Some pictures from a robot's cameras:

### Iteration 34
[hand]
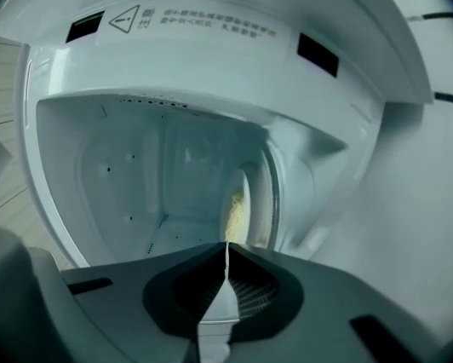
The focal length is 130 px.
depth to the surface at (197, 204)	33.3 cm
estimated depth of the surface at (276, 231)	9.9 cm

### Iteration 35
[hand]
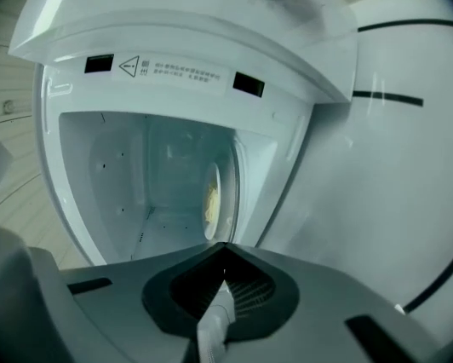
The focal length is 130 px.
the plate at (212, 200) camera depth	21.5 cm
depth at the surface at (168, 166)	32.3 cm

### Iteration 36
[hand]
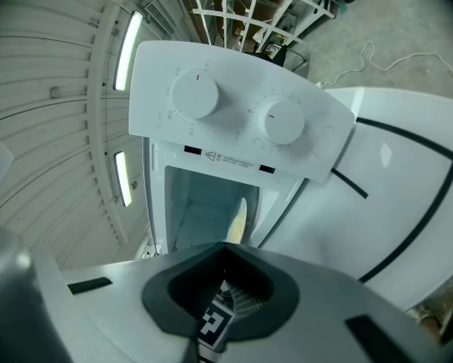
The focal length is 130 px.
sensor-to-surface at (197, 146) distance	11.9 cm
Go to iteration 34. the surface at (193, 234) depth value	31.4 cm
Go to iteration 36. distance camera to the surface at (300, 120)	9.1 cm
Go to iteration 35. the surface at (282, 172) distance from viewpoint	11.0 cm
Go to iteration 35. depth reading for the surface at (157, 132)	27.9 cm
